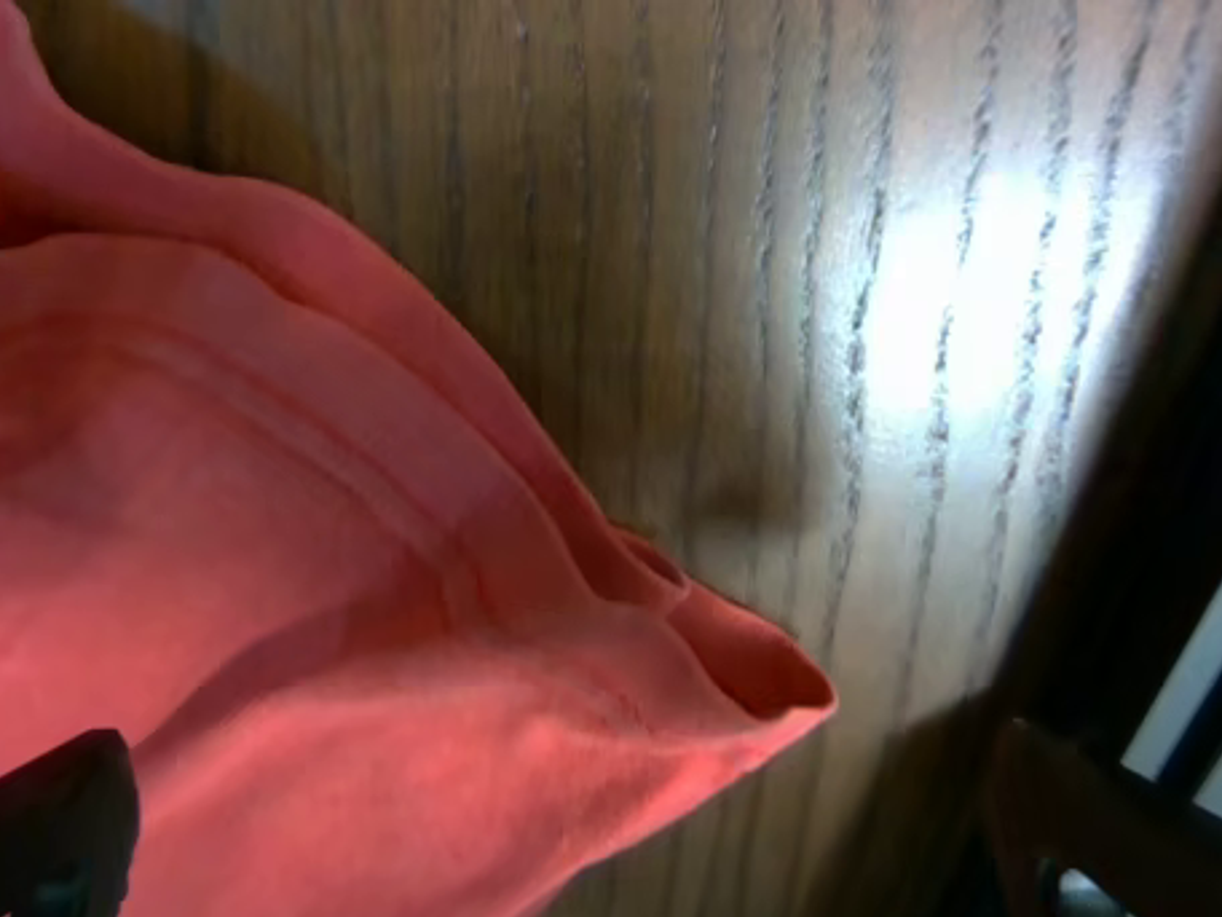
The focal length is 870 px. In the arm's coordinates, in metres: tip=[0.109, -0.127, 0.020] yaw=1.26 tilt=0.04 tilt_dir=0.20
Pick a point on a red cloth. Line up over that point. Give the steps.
Red cloth: pixel (143, 486)
Going straight down, the gripper lands at: (551, 653)
Gap right in the picture ≈ -0.054 m
Gap up in the picture ≈ 0.021 m
Picture right, in the arm's axes = (cos(yaw), sin(yaw)) = (cos(1.26), sin(1.26)) = (0.306, 0.952)
Picture up, in the arm's axes = (-sin(yaw), cos(yaw)) = (-0.952, 0.306)
Move = gap right × picture right + gap up × picture up = -0.054 × (0.306, 0.952) + 0.021 × (-0.952, 0.306) = (-0.037, -0.045) m
Target = tip + move = (0.109, -0.127) + (-0.037, -0.045) = (0.072, -0.172) m
Length of the move = √((-0.037)² + (-0.045)²) = 0.058 m
Lined up before moving (within 0.02 m)? 0.058 ≥ 0.02, so no
